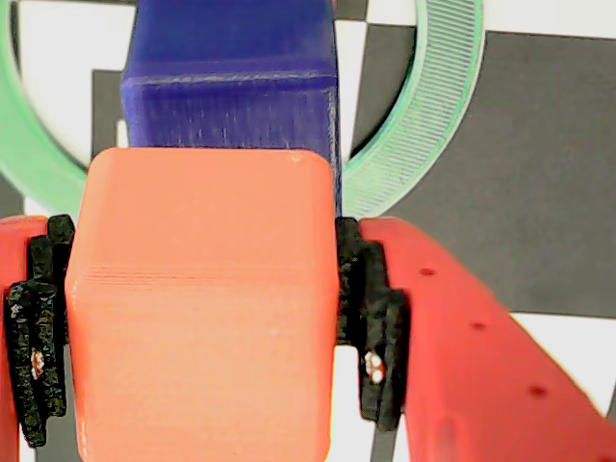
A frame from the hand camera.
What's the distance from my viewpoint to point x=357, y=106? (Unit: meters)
Its depth is about 0.086 m.
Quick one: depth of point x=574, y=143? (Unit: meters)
Estimated at 0.088 m.
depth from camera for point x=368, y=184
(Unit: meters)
Its depth is about 0.089 m.
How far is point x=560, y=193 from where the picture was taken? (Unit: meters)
About 0.091 m.
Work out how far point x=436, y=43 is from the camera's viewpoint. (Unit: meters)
I'd estimate 0.082 m.
